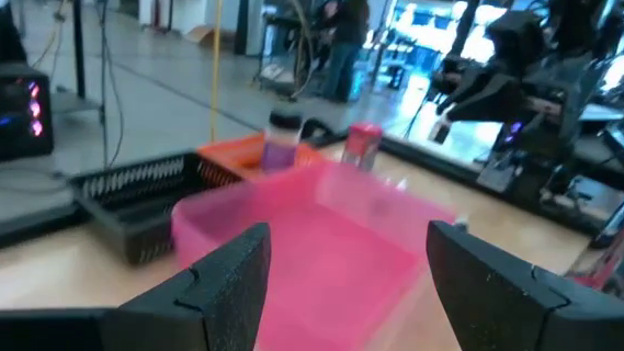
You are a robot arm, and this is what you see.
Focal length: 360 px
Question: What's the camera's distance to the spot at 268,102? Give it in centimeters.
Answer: Its depth is about 414.1cm.

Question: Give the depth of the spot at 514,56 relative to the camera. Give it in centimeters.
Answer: It's about 40.6cm away.

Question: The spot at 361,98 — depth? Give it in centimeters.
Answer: About 491.0cm.

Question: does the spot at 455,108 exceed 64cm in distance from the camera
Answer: no

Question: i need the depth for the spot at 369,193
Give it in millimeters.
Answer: Around 465mm.

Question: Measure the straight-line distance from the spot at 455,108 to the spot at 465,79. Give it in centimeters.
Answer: Approximately 5.1cm.

